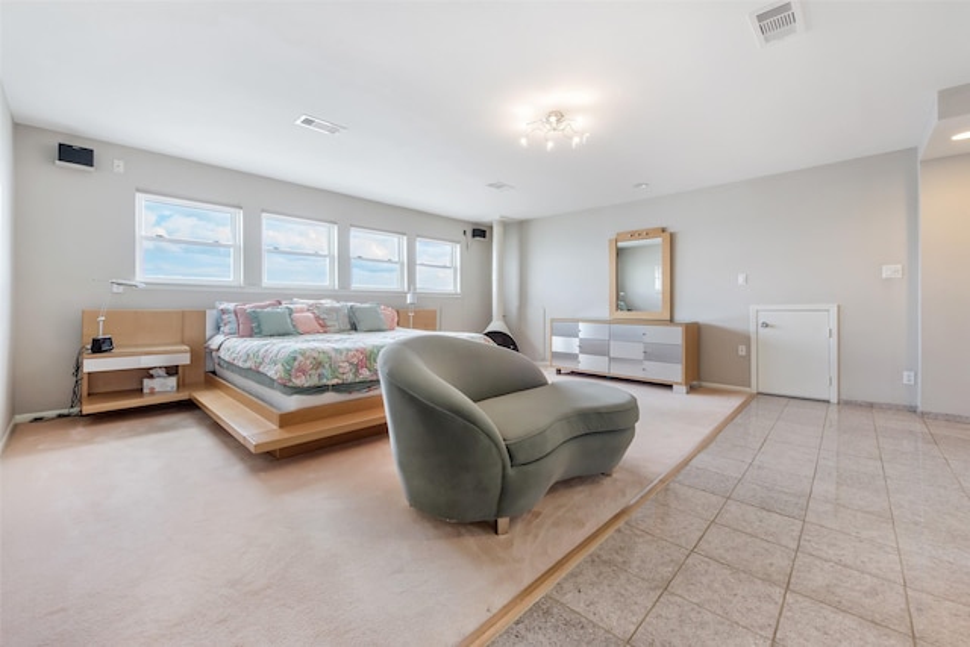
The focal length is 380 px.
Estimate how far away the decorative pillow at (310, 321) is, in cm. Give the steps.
Edge pixels: (292, 314), (325, 332)
True size ≈ 39.6 cm
Size in the image = sqrt((325 - 292)^2 + (332 - 314)^2) = 38 px
Distance = focal length * true size / size in the image = 380 * 39.6 / 38 = 396.0 cm
